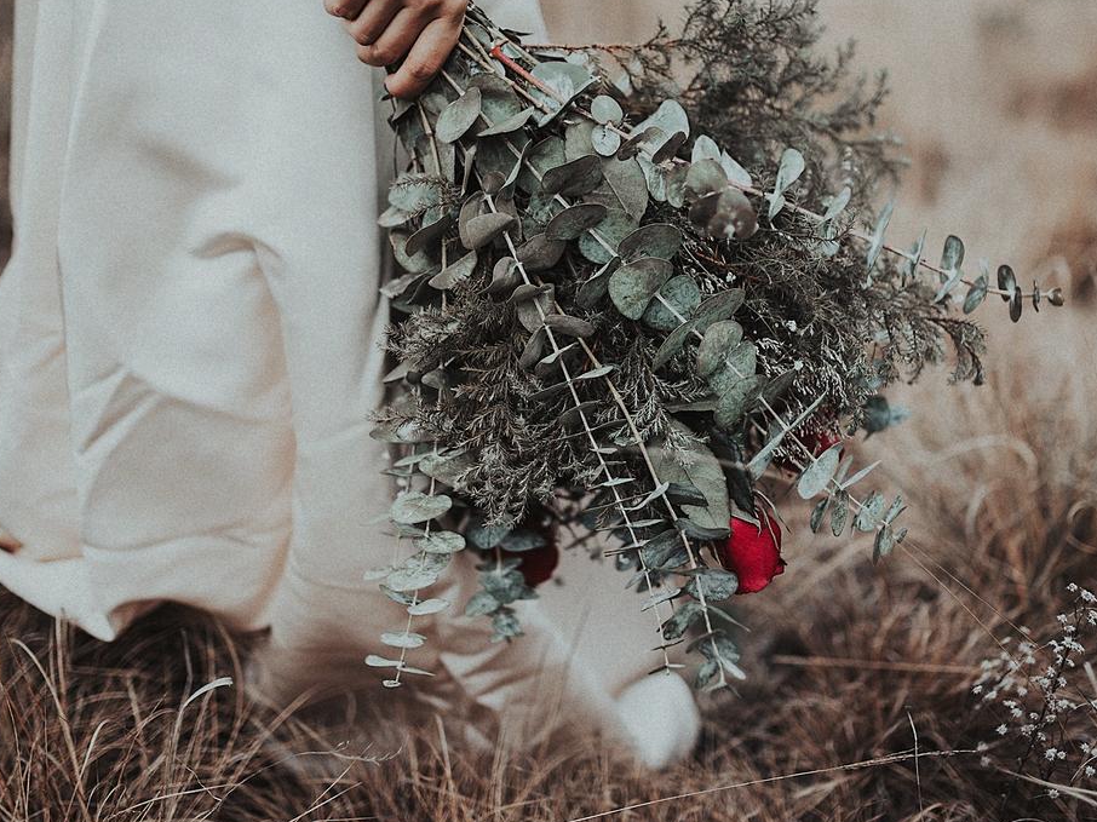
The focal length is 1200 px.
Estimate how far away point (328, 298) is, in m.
0.656
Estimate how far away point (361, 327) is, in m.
0.667
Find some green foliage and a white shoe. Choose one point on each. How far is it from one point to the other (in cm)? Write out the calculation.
Green foliage: at (648, 304), depth: about 59.8 cm
White shoe: at (659, 719), depth: about 83.9 cm
Difference in the image plane: about 27.7 cm
Depth difference = 83.9 - 59.8 = 24.1 cm
Distance = sqrt(difference in the image plane^2 + depth difference^2) = sqrt(27.7^2 + 24.1^2) = 36.7 cm
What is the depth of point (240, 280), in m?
0.679
